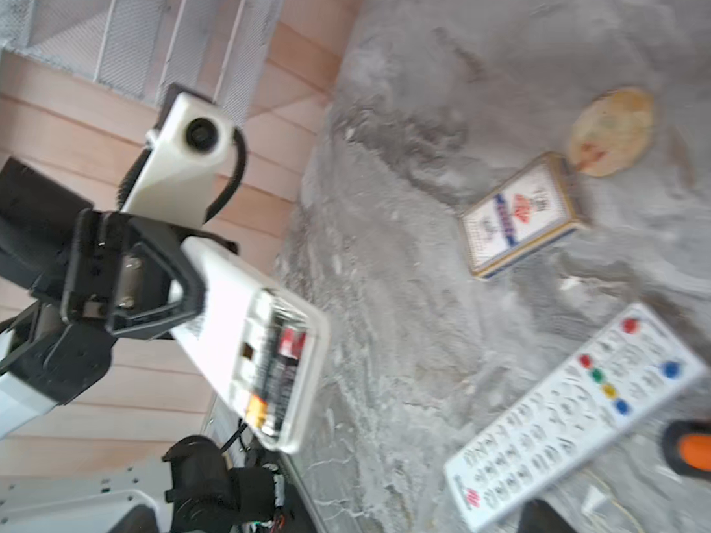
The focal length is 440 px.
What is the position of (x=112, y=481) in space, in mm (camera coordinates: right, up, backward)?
(-264, -218, -452)

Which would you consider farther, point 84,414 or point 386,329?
point 84,414

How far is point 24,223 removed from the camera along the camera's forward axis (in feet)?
0.895

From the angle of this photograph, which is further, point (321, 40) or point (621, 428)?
point (321, 40)

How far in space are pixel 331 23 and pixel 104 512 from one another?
0.711m

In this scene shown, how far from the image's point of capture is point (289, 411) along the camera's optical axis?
151 mm

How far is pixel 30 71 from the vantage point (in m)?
0.557

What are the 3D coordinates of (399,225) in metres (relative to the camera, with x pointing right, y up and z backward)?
(0.046, 0.042, -0.487)

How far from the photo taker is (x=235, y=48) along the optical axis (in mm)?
556

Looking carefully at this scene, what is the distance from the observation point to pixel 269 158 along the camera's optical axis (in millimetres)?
743

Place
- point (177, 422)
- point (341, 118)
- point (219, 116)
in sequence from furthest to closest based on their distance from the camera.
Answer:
point (177, 422) > point (341, 118) > point (219, 116)

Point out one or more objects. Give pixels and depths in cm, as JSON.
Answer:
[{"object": "batteries", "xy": [279, 361], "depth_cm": 16.0}]

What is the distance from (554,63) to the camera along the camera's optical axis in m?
0.370

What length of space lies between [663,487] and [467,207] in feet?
0.800

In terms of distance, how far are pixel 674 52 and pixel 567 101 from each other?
0.228 ft

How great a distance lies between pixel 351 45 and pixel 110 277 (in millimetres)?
551

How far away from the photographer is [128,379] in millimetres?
749

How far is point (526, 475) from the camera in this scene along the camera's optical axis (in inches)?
11.40
